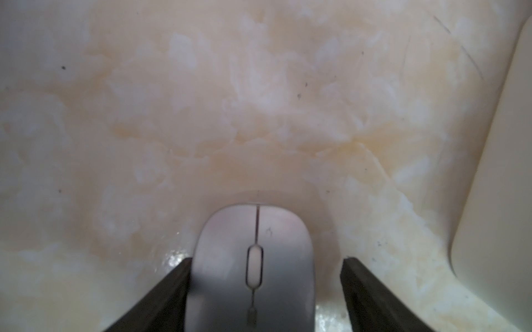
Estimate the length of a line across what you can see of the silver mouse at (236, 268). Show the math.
Real size ≈ 5.4 cm
Edge pixels: (191, 268), (313, 268)
Size in the image = 313 - 191 = 122 px
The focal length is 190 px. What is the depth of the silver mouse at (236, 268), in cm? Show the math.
Distance = focal length × real size / size in the image = 190 × 5.4 / 122 = 8.4 cm
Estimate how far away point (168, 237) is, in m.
0.097
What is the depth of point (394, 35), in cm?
11.1
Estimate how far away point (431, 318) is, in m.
0.104
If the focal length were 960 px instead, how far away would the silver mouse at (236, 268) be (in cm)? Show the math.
Distance = focal length × real size / size in the image = 960 × 5.4 / 122 = 42.5 cm
